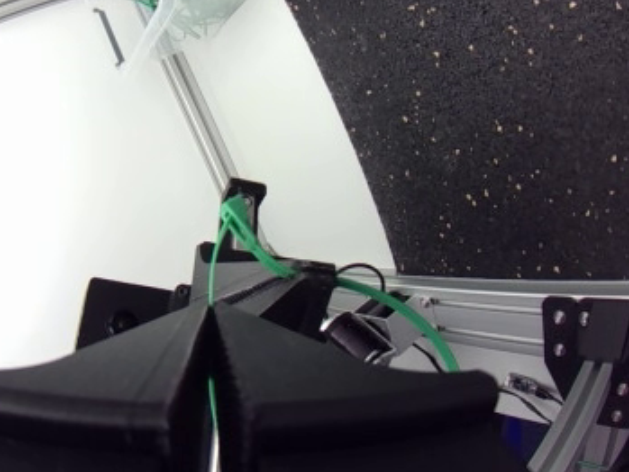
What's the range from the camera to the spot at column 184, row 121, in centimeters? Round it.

The spot at column 184, row 121 sits about 77 cm away.

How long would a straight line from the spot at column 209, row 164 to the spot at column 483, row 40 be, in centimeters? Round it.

Around 60 cm, point to point.

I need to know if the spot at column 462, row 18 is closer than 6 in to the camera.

Nope

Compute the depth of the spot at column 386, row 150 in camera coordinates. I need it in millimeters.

The camera is 467 mm from the spot at column 386, row 150.

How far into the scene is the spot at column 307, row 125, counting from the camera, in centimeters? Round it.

The depth is 57 cm.

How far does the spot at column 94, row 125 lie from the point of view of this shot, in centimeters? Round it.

Estimated at 66 cm.

